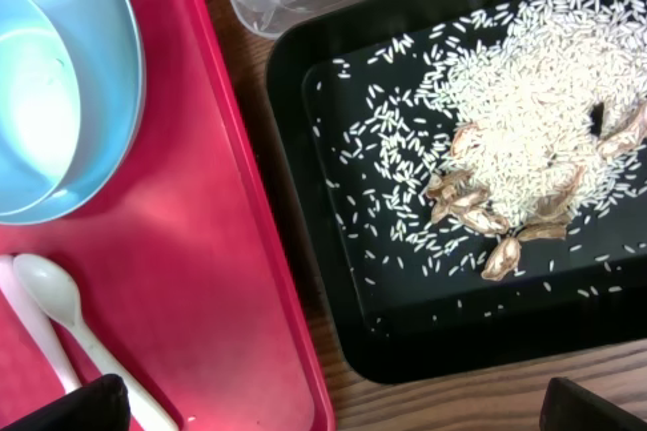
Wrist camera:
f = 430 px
Operator: Please report the left/right offset of the black tray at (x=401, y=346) from the gripper. (Unit: cm) Use signs: + is right.
Robot: 3.9
Operator: Please tell me the depth of the black tray as seen from the camera. (Unit: cm)
Robot: 25.7
